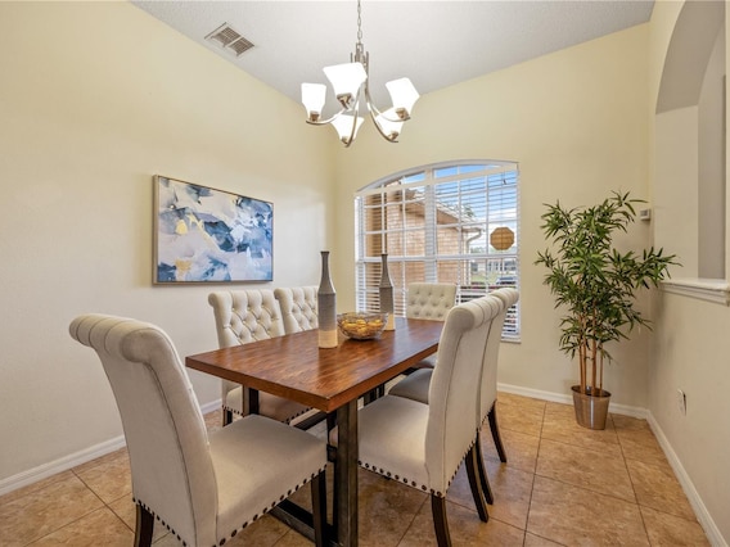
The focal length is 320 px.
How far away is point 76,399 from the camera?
210 centimetres

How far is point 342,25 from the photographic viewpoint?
98.0 inches

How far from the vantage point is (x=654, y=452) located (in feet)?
6.44

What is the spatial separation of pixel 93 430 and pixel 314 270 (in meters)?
2.31

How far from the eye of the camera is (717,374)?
1.31 metres

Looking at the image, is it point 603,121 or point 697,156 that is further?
point 603,121

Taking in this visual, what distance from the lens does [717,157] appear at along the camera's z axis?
2052 millimetres

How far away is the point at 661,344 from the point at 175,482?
2.79 metres

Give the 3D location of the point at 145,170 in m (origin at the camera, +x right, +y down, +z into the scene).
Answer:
(-1.58, -0.75, 2.42)

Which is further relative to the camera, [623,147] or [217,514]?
[623,147]

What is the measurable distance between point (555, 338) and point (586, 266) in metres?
0.91

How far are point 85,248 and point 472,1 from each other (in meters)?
3.08

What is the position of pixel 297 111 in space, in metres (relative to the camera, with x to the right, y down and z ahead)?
(-0.74, -1.80, 3.63)

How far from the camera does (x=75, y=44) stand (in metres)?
2.12

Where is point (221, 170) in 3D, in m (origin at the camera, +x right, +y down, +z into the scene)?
(-1.25, -0.91, 2.90)

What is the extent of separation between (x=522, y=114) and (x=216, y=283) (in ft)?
10.3

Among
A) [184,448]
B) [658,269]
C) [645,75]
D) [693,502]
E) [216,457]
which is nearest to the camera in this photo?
[184,448]

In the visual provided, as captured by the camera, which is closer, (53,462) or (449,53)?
(53,462)

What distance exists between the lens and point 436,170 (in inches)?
140

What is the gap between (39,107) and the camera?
1.97 meters

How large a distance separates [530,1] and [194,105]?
268cm

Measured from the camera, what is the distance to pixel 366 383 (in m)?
1.19

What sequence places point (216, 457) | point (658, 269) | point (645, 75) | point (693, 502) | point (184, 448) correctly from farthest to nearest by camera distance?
point (645, 75) > point (658, 269) > point (693, 502) > point (216, 457) > point (184, 448)
